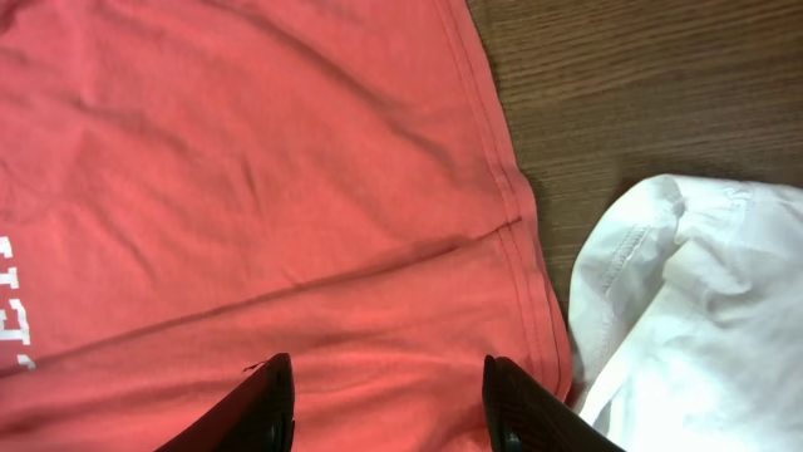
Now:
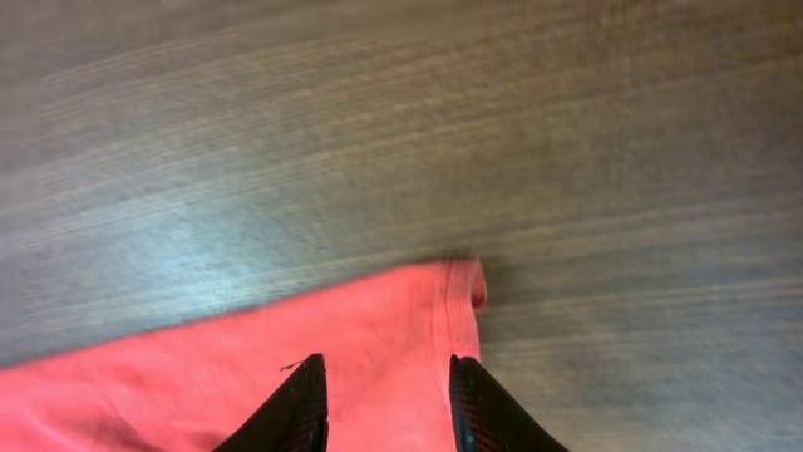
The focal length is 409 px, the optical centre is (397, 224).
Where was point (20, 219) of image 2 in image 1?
out of view
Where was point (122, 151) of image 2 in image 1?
out of view
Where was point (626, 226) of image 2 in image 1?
out of view
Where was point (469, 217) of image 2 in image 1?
out of view
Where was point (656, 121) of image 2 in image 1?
out of view
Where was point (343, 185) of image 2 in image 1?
out of view
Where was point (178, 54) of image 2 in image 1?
out of view
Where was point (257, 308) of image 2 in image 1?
out of view
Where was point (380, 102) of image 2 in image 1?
out of view
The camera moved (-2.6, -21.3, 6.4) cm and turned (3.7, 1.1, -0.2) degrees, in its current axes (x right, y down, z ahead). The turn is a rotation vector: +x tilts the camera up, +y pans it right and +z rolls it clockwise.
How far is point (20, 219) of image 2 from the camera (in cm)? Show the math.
Same point in image 1: out of view, so can't triangulate
Estimated depth ≈ 19.2 cm
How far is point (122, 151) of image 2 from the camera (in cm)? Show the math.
Same point in image 1: out of view, so can't triangulate
Estimated depth ≈ 18.2 cm
